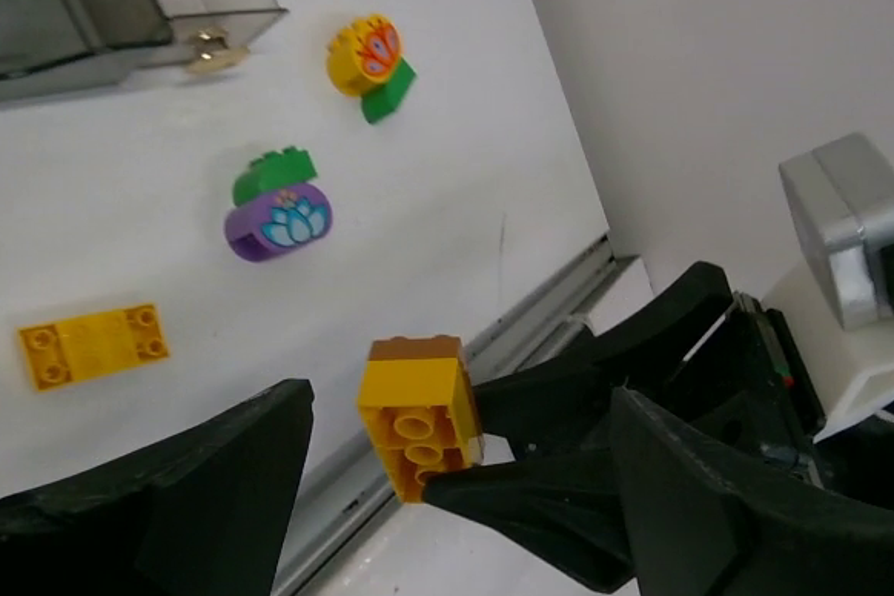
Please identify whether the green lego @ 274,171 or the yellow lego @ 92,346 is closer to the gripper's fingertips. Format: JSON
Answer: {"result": "yellow lego"}
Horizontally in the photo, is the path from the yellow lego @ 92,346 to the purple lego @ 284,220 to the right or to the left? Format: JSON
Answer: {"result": "right"}
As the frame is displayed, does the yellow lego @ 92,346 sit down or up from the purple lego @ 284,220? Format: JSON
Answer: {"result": "down"}
